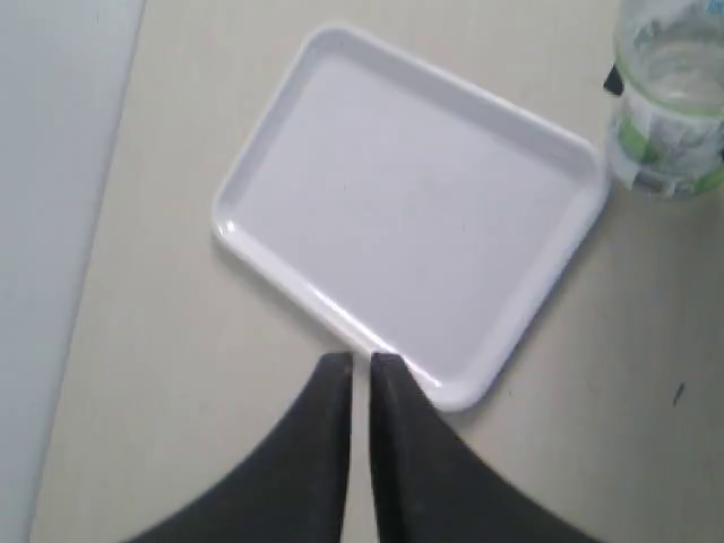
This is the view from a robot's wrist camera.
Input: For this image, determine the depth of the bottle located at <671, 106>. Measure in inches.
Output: about 9.3 in
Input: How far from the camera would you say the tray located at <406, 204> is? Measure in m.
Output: about 0.404 m
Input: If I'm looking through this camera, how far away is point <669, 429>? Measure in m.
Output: about 0.323 m
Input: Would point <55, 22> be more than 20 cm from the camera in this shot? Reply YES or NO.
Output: YES
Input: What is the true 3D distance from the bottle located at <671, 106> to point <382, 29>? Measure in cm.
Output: about 25.6 cm
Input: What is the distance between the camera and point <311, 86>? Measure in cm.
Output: about 45.1 cm
